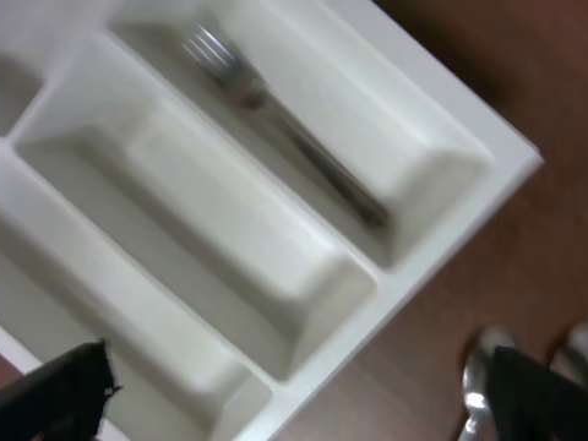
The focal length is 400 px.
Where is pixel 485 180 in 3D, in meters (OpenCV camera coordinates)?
(0.117, -0.024, 0.241)

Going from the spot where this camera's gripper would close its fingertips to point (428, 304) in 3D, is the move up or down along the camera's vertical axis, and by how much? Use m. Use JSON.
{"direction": "down", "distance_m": 0.029}

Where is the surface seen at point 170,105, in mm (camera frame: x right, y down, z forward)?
(-93, -86, 298)

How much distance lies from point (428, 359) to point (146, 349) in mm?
223

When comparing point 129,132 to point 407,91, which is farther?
point 129,132

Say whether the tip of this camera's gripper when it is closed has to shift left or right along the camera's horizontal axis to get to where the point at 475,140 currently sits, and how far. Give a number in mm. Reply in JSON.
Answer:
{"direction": "right", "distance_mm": 110}

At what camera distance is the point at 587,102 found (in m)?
0.28

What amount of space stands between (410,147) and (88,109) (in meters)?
0.24

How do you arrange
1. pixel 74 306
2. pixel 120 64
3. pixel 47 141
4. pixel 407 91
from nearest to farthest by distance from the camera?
1. pixel 407 91
2. pixel 120 64
3. pixel 47 141
4. pixel 74 306

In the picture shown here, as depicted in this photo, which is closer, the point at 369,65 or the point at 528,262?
the point at 369,65

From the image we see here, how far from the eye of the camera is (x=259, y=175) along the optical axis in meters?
0.26

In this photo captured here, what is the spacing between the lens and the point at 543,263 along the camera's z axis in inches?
11.46

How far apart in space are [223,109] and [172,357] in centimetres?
19.9

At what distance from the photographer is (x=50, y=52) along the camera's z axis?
0.995 feet

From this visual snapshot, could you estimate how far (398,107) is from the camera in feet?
0.91

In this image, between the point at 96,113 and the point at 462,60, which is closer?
the point at 462,60

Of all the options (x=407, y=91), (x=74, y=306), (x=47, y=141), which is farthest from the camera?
(x=74, y=306)

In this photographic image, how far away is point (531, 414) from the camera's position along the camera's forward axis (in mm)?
78

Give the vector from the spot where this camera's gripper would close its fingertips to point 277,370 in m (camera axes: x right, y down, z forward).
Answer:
(-0.011, 0.068, 0.176)

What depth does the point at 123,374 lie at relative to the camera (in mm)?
316

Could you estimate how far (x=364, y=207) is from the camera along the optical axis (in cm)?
29.4

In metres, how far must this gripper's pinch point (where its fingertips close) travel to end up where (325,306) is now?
0.20

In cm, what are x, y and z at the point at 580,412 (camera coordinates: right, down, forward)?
(4.7, 3.1, 6.4)

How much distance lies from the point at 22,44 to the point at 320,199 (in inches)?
10.19

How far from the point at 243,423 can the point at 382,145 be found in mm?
220

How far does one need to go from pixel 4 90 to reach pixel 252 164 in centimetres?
21.5

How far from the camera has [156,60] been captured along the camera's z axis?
27.3cm
